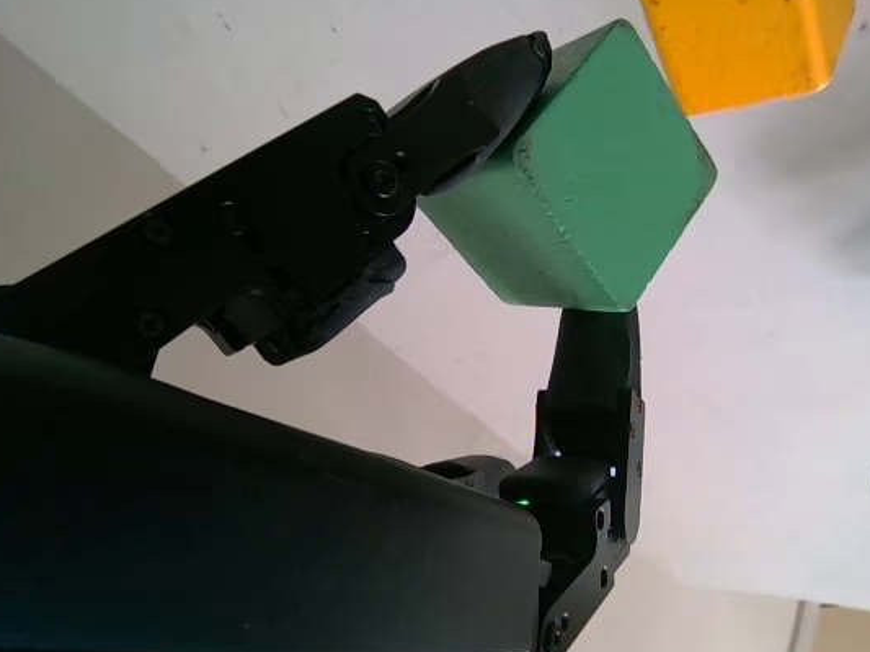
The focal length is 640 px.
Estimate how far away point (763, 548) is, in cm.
65.6
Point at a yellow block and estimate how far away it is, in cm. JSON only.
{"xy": [746, 28], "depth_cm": 18.2}
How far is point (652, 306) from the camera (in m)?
0.445
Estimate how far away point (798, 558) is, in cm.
64.1
